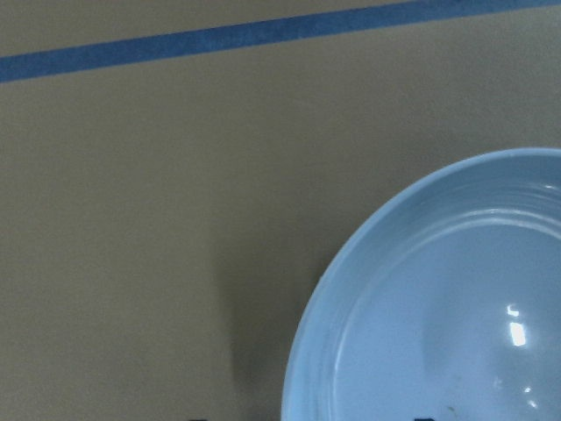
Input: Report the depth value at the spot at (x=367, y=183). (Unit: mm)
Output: Roughly 176 mm
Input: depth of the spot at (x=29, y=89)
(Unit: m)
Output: Roughly 0.160 m
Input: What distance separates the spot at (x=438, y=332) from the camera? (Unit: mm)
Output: Roughly 168 mm
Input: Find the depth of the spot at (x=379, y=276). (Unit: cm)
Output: Roughly 16.3 cm
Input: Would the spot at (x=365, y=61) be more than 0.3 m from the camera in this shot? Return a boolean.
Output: False
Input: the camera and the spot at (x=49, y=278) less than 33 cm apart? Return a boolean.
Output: True
